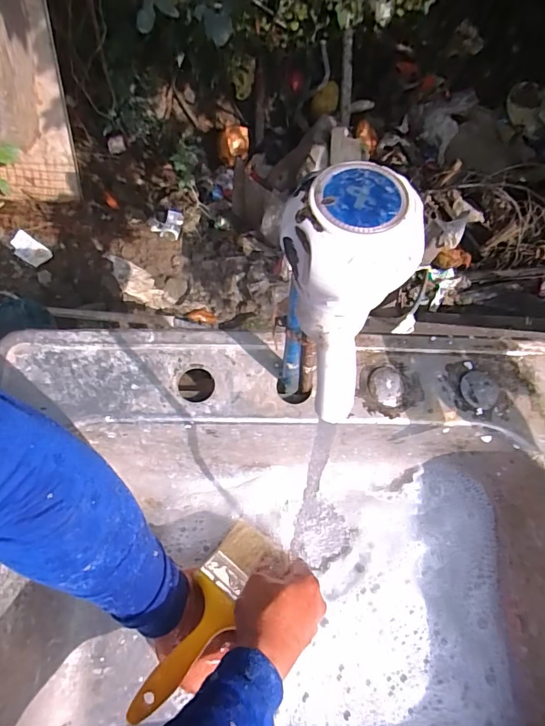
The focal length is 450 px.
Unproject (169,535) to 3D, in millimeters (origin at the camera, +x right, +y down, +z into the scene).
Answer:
(-123, 205, 519)

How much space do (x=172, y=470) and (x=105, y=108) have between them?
1.760 metres

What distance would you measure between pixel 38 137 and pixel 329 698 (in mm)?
1634

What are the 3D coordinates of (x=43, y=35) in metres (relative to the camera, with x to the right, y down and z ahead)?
(-0.617, -0.876, 1.253)

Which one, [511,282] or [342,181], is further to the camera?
[511,282]

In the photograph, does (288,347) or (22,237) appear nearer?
(288,347)

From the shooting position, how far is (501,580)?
0.508 metres

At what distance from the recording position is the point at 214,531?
52.5 centimetres

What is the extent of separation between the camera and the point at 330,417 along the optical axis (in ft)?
0.687

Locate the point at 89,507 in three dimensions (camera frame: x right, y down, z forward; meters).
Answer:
(-0.134, 0.106, 0.320)

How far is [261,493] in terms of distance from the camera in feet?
1.788

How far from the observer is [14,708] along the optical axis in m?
0.391

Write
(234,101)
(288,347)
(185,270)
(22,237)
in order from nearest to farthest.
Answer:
(288,347) → (22,237) → (185,270) → (234,101)

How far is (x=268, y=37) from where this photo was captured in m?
2.236

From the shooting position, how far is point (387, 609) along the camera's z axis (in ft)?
1.638

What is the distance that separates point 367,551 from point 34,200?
1551 mm

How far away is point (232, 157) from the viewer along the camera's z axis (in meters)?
2.084

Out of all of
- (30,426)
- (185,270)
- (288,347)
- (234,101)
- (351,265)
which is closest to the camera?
(351,265)

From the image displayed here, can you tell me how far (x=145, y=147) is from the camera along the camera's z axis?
79.38 inches

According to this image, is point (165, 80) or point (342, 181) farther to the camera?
point (165, 80)

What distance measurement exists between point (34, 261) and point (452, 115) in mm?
2055

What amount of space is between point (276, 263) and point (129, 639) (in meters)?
1.553

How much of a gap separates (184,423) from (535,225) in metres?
1.883
